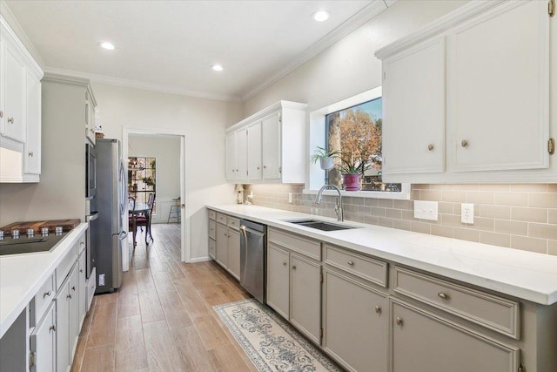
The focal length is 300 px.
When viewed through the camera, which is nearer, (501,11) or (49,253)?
(501,11)

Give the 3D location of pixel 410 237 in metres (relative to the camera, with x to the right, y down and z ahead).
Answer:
(0.88, 0.34, 1.98)

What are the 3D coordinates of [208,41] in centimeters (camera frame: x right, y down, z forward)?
(-74, -152, 312)

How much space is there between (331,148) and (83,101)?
247cm

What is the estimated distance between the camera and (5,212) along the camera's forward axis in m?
2.49

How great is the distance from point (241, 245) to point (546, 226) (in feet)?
8.81

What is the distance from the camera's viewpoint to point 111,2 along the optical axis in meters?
2.44

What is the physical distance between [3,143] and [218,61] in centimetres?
241

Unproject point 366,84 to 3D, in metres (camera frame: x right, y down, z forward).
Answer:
(0.77, -0.87, 2.57)

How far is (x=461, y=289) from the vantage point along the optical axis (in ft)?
4.09

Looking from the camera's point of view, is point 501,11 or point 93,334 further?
point 93,334

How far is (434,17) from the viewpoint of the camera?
2039mm

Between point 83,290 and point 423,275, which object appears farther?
point 83,290

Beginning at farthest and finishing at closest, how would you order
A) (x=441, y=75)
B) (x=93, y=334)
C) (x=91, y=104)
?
1. (x=91, y=104)
2. (x=93, y=334)
3. (x=441, y=75)

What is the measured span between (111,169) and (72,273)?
1653 millimetres

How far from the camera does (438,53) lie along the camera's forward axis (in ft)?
5.56

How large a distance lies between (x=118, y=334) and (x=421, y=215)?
8.75ft

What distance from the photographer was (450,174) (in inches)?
64.9

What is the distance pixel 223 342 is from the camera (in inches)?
95.4

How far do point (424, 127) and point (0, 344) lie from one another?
2265 mm

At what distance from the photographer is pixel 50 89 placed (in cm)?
261

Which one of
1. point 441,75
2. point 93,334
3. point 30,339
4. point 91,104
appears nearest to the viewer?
point 30,339

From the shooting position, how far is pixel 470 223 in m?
1.82
